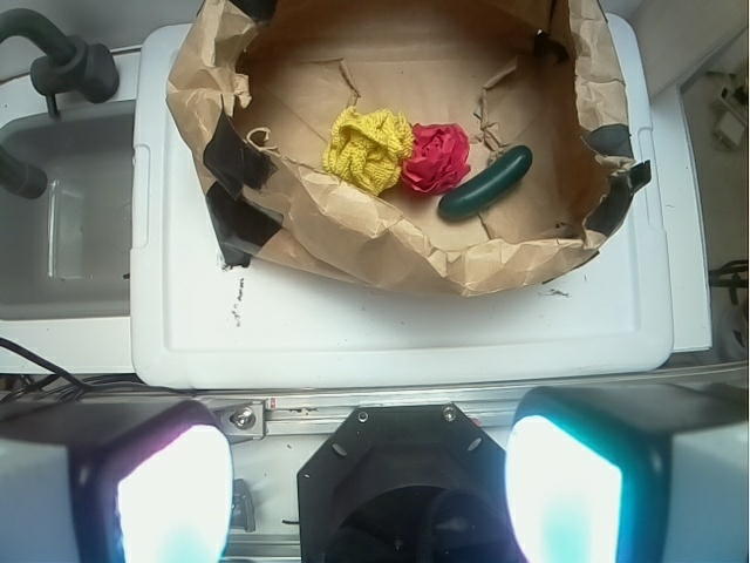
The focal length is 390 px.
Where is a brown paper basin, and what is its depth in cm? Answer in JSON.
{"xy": [352, 239], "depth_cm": 18.6}
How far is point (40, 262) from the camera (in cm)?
30.2
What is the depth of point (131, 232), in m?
0.301
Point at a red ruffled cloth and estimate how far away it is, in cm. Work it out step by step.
Location: (436, 157)
Opposite edges: (434, 124), (436, 194)
Apparent span = sqrt((436 - 434)^2 + (194 - 124)^2) = 70 px
Physical span: about 4.8 cm
Depth = focal length * physical span / apparent span = 390 * 4.8 / 70 = 26.7 cm
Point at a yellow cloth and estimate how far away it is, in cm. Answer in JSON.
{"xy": [366, 147], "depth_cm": 24.5}
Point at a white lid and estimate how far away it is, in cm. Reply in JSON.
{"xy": [410, 327], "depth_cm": 28.5}
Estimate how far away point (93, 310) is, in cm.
29.7
